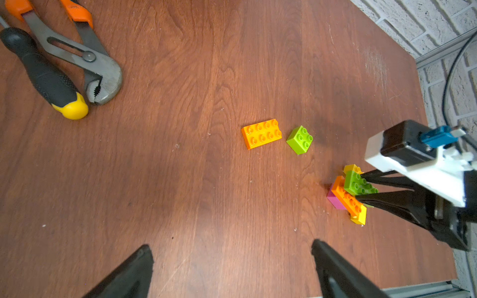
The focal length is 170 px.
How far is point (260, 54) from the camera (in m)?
0.301
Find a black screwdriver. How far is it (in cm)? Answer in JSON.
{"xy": [44, 75], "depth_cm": 15.1}
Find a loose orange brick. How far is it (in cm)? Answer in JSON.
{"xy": [261, 133], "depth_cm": 26.1}
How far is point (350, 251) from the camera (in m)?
0.296
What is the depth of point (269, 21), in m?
0.329
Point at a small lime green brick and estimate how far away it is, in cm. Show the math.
Position in the image: (299, 139)
Opposite edges: (292, 131), (308, 149)
Size in the image = sqrt((308 - 292)^2 + (149 - 131)^2) = 24 px
True size ≈ 3.8 cm
Depth = focal length * true size / size in the image = 170 * 3.8 / 24 = 26.9 cm
